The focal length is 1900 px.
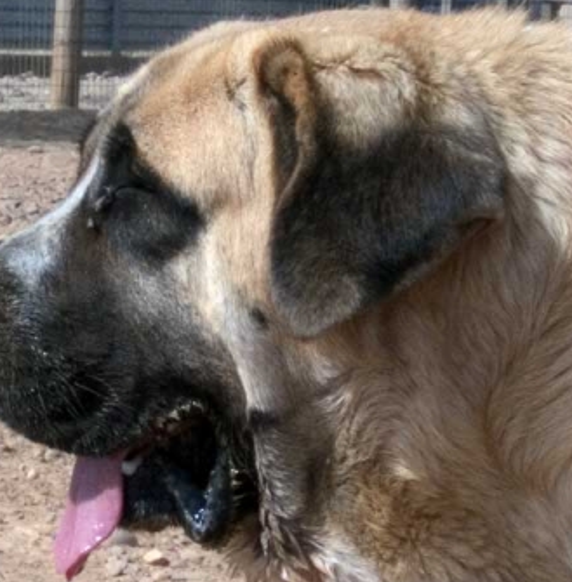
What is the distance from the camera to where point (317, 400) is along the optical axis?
3.19 meters

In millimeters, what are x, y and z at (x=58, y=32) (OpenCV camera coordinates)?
(-1465, -1666, 12269)

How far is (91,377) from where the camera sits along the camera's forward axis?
3.34m

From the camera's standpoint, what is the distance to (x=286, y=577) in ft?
11.0

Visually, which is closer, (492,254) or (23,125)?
(492,254)

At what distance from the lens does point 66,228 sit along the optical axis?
3360mm

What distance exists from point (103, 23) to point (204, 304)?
1220cm

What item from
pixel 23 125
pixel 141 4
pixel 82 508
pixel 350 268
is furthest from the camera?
pixel 141 4

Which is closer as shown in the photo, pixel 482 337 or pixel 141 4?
pixel 482 337

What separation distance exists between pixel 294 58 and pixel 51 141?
8448mm

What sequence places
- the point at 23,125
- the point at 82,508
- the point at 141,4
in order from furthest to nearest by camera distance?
the point at 141,4 → the point at 23,125 → the point at 82,508

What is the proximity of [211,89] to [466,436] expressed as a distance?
2.41ft

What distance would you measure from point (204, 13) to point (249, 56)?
12528 millimetres

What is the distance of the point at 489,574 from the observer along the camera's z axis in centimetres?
314

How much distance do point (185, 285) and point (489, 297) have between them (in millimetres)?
525

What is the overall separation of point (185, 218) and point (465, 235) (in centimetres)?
49

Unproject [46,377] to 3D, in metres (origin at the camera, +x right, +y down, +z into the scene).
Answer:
(-0.42, 0.15, 3.36)

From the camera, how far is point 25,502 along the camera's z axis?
18.9 ft

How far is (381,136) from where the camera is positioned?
303 centimetres

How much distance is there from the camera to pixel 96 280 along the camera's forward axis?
3.32 meters

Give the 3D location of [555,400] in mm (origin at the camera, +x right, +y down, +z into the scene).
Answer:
(442, 180, 3102)

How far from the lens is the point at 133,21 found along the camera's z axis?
15.2 meters

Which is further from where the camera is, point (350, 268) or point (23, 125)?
point (23, 125)
